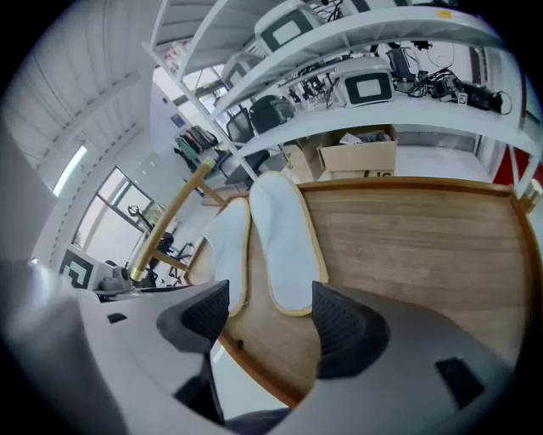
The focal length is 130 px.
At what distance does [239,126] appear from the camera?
3.976 ft

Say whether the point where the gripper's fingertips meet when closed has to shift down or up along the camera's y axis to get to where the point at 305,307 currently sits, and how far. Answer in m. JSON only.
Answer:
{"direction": "down", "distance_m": 0.043}

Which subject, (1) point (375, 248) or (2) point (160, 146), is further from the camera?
(2) point (160, 146)

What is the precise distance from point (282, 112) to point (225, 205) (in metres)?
0.891

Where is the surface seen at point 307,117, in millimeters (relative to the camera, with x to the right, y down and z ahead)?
(247, -668, 690)

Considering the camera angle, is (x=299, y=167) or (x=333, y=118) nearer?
(x=333, y=118)

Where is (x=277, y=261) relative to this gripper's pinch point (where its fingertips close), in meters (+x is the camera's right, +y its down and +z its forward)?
(0.017, 0.005, 0.070)

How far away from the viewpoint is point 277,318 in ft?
0.442

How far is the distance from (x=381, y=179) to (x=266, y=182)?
20.3 centimetres

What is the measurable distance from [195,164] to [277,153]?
9.300 ft

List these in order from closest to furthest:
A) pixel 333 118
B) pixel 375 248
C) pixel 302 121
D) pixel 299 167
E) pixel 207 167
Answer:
1. pixel 375 248
2. pixel 207 167
3. pixel 333 118
4. pixel 302 121
5. pixel 299 167

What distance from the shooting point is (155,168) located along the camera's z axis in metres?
2.459

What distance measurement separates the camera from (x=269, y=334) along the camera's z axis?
0.414ft

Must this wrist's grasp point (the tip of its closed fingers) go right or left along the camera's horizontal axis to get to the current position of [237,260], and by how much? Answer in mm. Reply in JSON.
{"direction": "left", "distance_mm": 51}

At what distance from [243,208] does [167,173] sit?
3.669m

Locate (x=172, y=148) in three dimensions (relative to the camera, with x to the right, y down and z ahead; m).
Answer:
(-2.607, -1.932, 2.706)

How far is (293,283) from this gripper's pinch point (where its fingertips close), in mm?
58

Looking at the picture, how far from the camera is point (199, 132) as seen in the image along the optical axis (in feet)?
9.517

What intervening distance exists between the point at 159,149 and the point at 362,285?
4.232 meters

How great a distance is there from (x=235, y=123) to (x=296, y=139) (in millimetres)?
967

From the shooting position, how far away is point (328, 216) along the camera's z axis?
0.578 feet

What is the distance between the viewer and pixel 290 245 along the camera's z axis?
0.572ft

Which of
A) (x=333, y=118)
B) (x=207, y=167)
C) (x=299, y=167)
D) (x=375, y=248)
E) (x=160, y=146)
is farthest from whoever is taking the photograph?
(x=160, y=146)

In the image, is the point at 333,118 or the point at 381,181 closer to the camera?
the point at 381,181

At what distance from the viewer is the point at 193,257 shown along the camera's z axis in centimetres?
32.0

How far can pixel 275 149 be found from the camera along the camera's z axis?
4.479 ft

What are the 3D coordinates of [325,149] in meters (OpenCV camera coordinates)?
(0.313, -0.393, 0.636)
